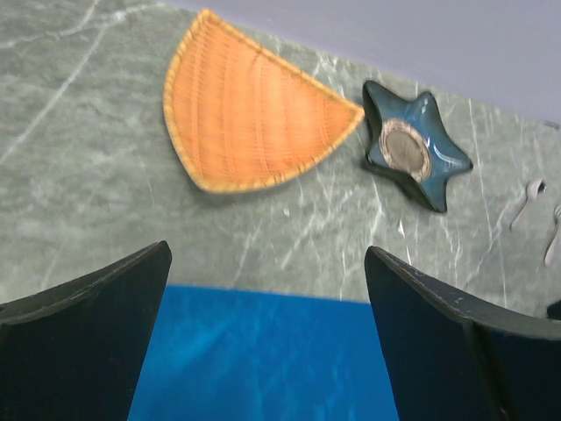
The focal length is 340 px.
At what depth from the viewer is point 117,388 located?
10.5cm

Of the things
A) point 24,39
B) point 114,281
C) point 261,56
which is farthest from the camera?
point 261,56

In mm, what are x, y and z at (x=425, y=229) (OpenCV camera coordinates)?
(212, 24, 496)

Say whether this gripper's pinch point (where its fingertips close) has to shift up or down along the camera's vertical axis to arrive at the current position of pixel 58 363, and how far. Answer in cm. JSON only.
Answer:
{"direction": "down", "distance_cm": 1.7}

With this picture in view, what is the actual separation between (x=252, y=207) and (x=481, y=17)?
0.446m

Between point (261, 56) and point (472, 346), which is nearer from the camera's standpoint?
point (472, 346)

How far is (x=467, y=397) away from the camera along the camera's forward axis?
69 millimetres

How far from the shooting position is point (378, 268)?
0.132 meters

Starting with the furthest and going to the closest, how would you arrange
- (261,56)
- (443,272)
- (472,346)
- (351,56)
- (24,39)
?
1. (351,56)
2. (443,272)
3. (261,56)
4. (24,39)
5. (472,346)

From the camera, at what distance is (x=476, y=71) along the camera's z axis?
614 millimetres

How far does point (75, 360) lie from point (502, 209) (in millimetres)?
687

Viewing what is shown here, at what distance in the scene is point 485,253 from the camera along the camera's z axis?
1.765ft

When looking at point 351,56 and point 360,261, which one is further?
point 351,56

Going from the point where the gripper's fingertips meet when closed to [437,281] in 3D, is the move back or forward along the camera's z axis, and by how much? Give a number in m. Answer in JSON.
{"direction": "back", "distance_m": 0.047}

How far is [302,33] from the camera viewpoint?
501 millimetres

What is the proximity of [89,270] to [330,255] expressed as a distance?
0.251 metres

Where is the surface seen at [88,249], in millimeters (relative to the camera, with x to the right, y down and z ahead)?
(-166, 32, 296)

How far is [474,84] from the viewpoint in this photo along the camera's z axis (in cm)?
65.0

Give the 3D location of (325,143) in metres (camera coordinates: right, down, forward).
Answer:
(0.055, -0.083, 0.410)

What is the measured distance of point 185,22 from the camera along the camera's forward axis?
0.430 meters

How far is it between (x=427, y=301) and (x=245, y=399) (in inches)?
10.70

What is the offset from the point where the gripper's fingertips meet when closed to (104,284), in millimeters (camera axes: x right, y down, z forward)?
(-44, 3, -52)

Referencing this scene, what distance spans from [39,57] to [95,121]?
83 millimetres

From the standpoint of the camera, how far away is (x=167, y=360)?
0.951ft

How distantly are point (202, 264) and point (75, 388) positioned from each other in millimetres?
253

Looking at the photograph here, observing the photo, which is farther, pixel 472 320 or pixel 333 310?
pixel 333 310

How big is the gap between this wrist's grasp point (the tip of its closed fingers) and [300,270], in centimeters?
23.9
